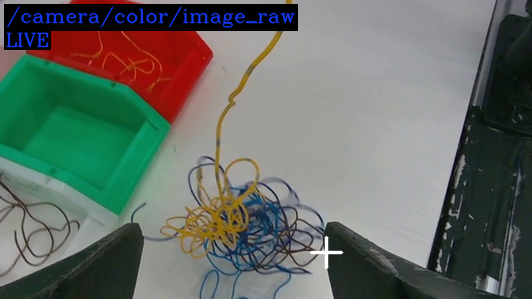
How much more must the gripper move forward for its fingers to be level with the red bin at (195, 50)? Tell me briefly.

Looks like 0.333 meters.

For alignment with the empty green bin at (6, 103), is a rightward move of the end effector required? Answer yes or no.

no

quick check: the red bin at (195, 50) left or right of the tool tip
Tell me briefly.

The answer is left.

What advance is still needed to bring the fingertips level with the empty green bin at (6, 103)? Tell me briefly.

That'd be 0.241 meters.

